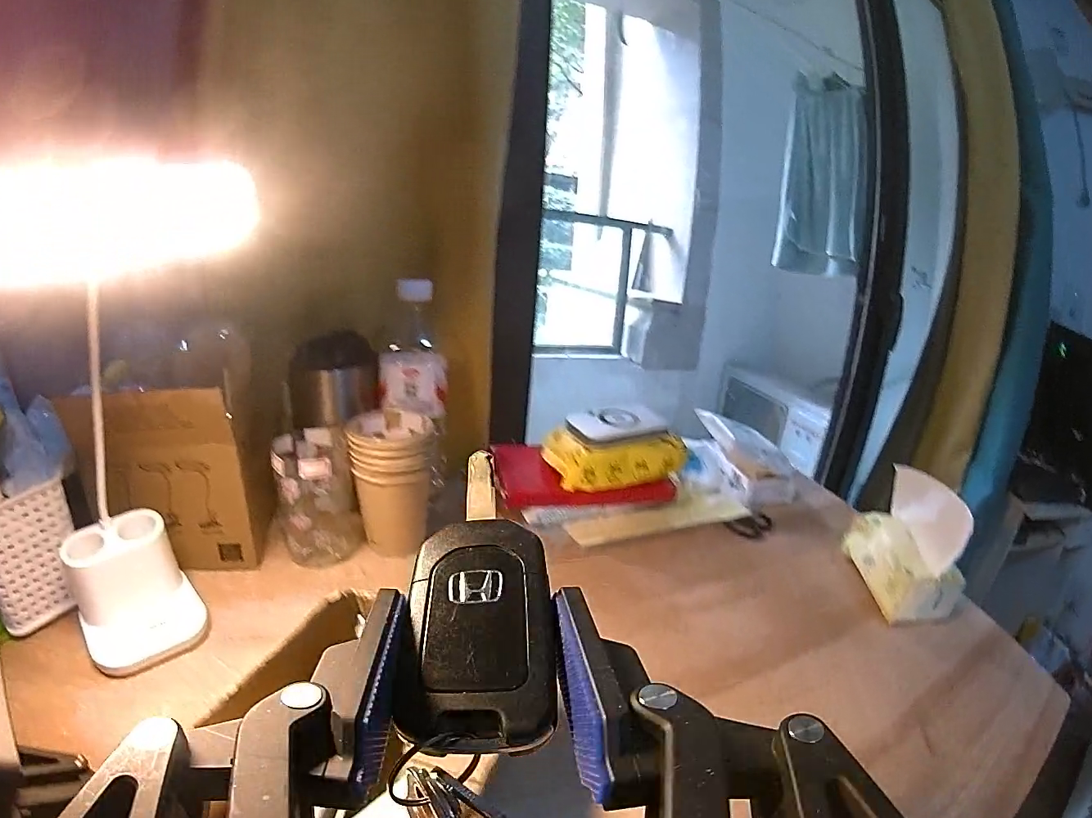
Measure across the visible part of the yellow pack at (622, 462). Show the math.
Actual size ≈ 14.3 cm
Opposite edges: (543, 457), (682, 466)
Size in pixels = √((682 - 543)² + (466 - 457)²) = 139 px
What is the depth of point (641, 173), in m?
2.108
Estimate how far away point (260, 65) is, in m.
0.298
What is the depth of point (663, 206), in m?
2.048
